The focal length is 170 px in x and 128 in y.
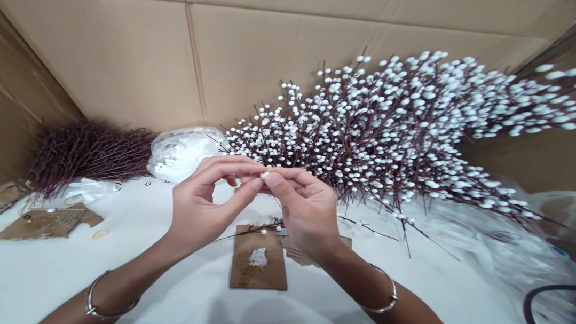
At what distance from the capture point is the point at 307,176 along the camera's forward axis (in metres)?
0.19

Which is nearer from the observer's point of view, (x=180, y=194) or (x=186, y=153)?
(x=180, y=194)

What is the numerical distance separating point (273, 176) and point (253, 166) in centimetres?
2.4

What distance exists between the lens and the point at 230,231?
0.34 meters

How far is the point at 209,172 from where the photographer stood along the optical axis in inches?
5.45

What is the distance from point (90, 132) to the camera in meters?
0.35

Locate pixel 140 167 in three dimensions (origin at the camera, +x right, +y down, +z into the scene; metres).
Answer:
(-0.408, 0.021, 0.397)

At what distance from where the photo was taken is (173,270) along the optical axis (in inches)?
10.03

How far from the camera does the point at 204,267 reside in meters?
0.27

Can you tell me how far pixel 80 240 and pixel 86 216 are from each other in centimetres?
6.7

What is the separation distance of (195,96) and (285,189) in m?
0.44

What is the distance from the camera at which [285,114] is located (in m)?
0.43

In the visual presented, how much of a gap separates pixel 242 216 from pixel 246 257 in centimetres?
10.5

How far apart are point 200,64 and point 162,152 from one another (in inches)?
11.95

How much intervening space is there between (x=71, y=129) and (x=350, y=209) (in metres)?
0.75

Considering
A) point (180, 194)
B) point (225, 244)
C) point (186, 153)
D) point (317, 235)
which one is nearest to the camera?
point (180, 194)

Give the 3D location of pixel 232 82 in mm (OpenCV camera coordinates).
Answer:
(-140, -265, 406)

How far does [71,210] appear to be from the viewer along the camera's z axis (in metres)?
0.27

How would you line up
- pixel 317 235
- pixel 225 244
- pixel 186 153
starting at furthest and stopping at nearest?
pixel 186 153, pixel 225 244, pixel 317 235

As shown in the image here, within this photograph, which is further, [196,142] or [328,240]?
[196,142]

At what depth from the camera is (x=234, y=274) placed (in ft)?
0.90

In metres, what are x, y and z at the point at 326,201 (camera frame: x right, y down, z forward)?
(0.037, 0.053, 0.178)

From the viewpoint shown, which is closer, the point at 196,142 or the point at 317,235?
the point at 317,235
